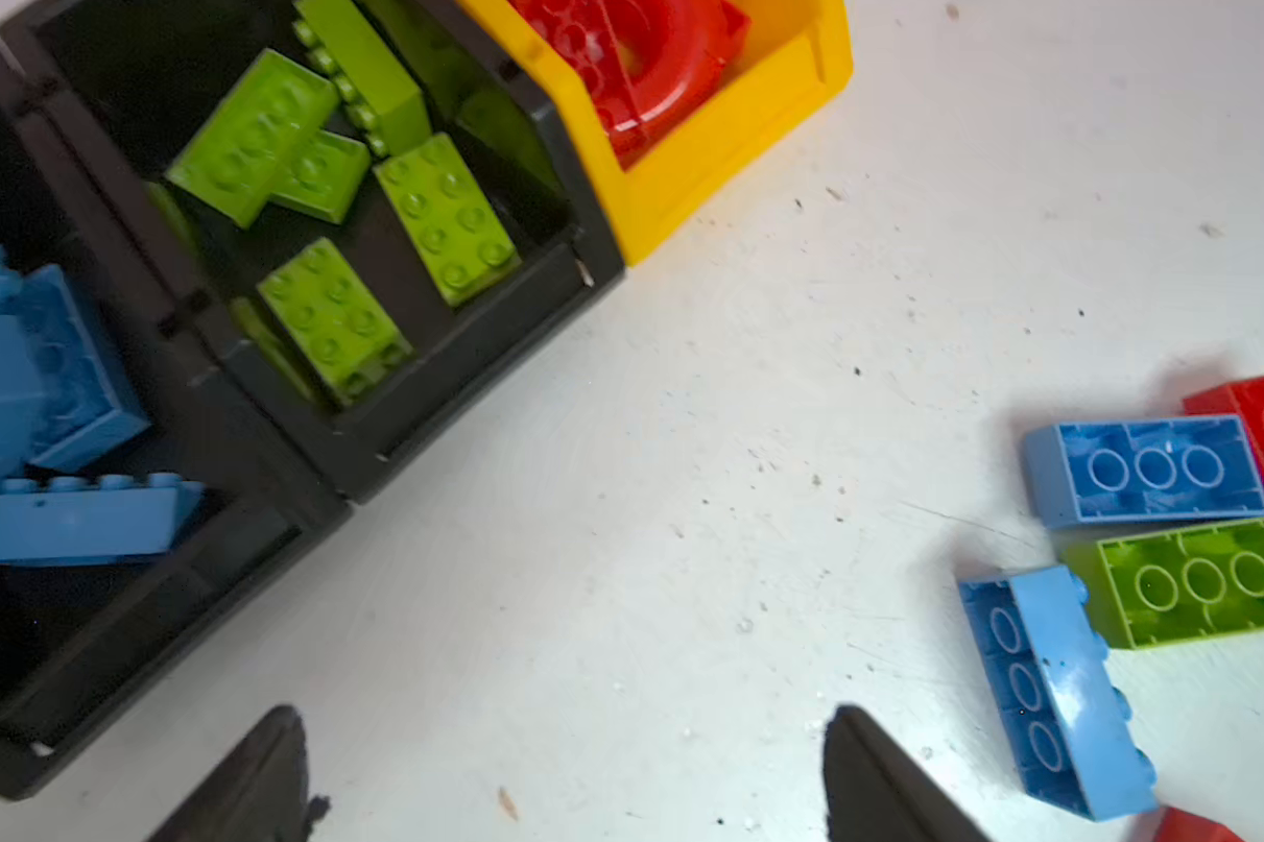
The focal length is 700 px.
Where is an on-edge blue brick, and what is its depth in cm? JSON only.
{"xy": [1083, 767], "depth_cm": 20.1}
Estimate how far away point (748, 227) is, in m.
0.290
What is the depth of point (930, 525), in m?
0.252
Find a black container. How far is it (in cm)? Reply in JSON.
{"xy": [144, 37], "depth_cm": 25.2}
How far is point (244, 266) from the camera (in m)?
0.282
